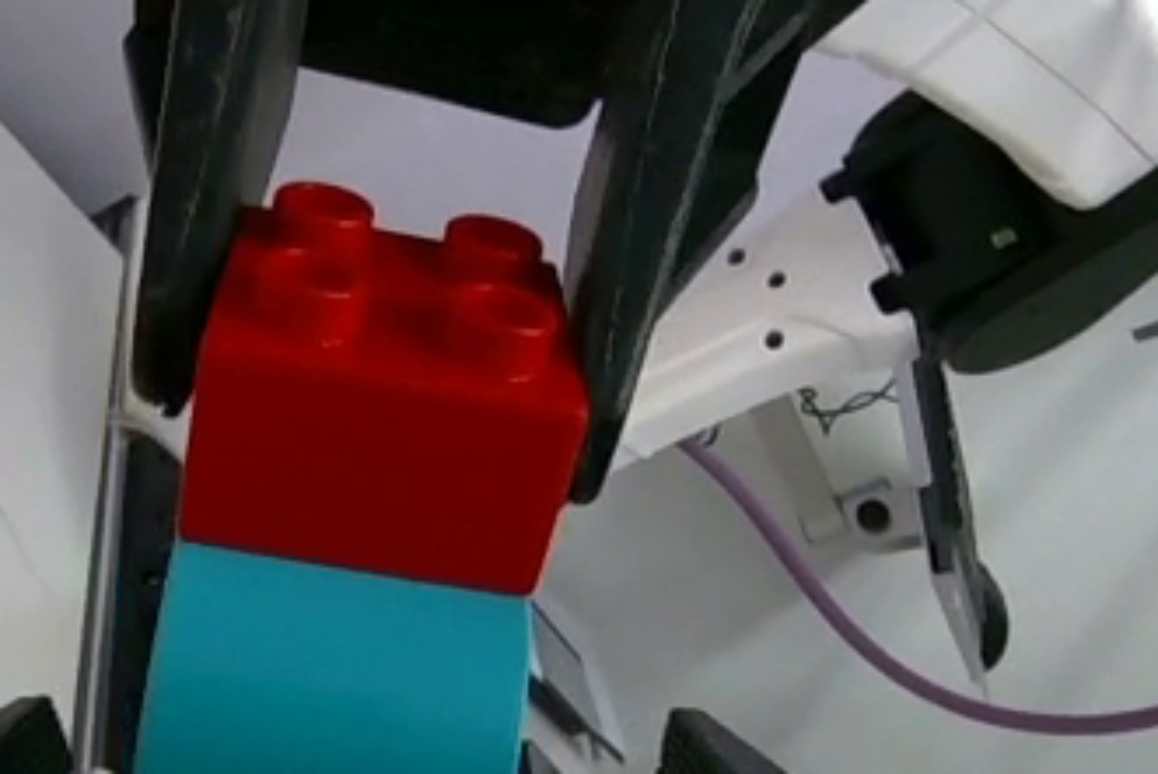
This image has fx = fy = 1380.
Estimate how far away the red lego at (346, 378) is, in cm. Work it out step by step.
True size ~ 3.1 cm
Opposite edges: (201, 350), (582, 426)
Size in the image = sqrt((582 - 201)**2 + (426 - 350)**2) = 389 px
Distance = focal length * true size / size in the image = 1380 * 3.1 / 389 = 11.0 cm
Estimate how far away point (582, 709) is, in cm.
110.9
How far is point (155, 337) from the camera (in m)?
0.119
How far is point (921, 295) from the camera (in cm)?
47.2
